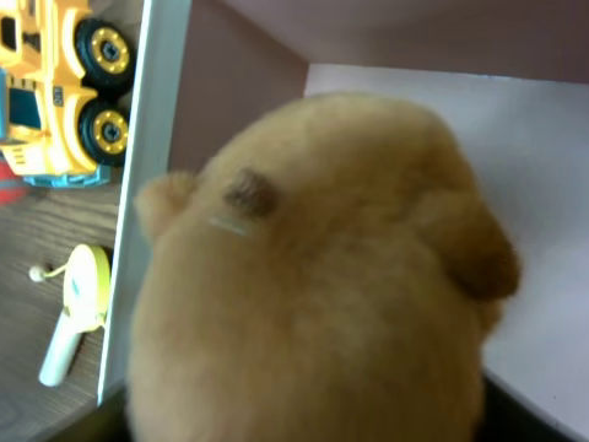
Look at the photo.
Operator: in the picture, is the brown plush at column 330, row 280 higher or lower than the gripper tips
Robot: higher
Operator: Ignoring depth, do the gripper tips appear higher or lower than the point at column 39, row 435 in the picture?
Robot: higher
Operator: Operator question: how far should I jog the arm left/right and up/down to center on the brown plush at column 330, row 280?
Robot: 0.2 inches to the right, 1.4 inches up
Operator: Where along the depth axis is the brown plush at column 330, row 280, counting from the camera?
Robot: 2.6 inches
